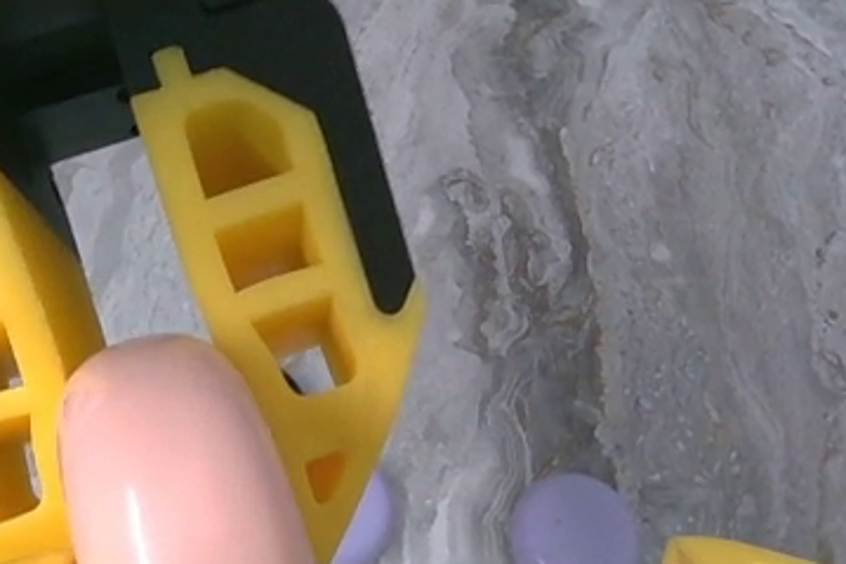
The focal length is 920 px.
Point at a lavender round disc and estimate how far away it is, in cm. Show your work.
Position in the image: (571, 522)
Edge pixels: (512, 539), (637, 539)
Span in the image = 637 - 512 = 125 px
Real span ≈ 4.8 cm
Depth = focal length × real span / span in the image = 920 × 4.8 / 125 = 35.3 cm
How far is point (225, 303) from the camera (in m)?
0.105
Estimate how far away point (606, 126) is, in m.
0.494
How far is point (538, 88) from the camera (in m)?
0.506
